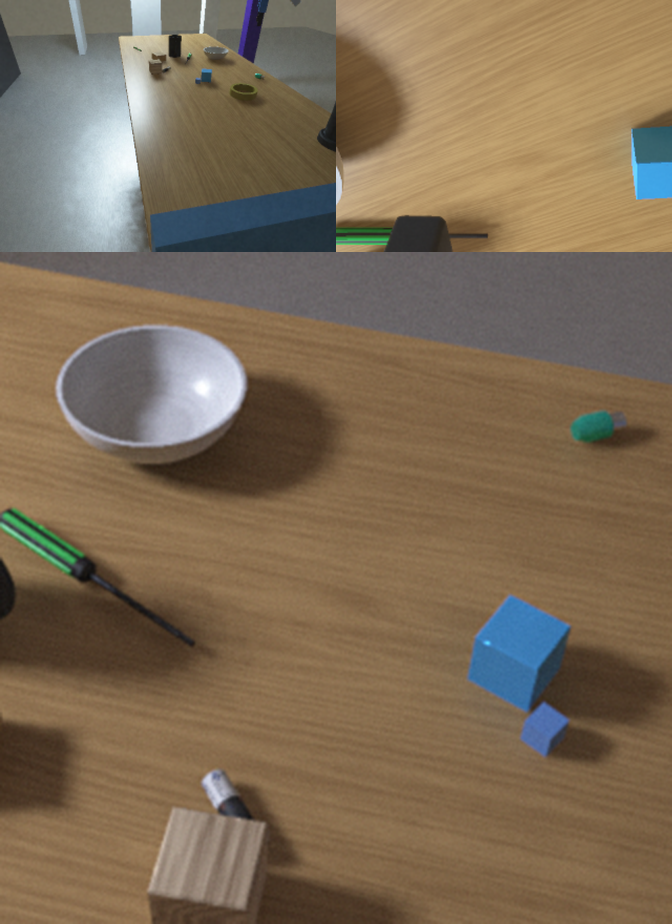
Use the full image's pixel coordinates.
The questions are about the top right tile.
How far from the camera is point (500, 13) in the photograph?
1.018ft

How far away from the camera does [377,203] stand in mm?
455

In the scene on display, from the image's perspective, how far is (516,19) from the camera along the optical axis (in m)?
0.311

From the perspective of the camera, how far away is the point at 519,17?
310 millimetres

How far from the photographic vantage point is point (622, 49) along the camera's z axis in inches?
12.37
